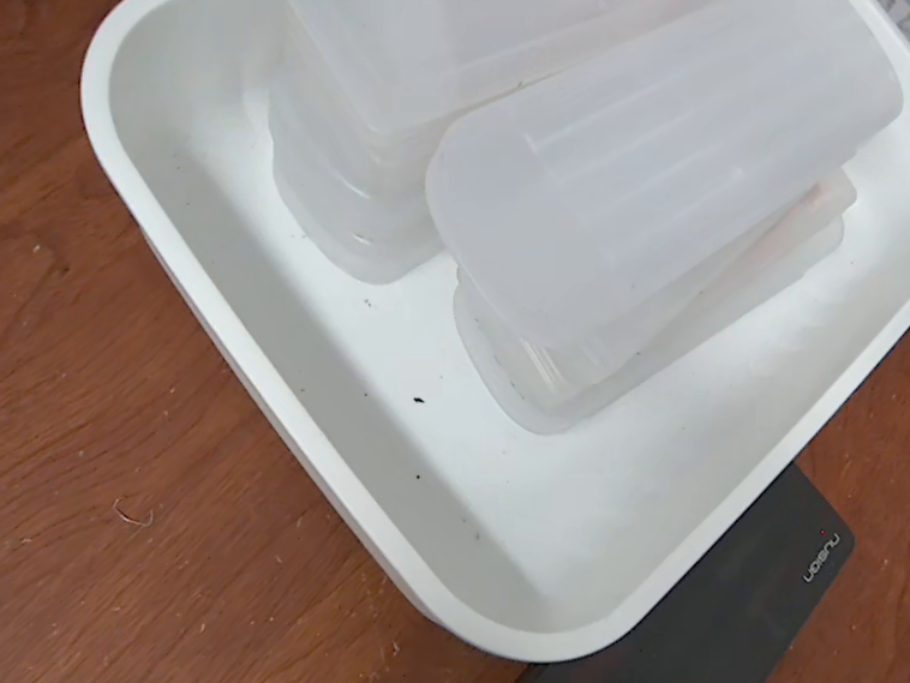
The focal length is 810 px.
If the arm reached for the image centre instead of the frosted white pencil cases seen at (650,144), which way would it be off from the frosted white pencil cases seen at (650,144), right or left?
left
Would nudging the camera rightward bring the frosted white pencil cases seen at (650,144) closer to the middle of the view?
yes
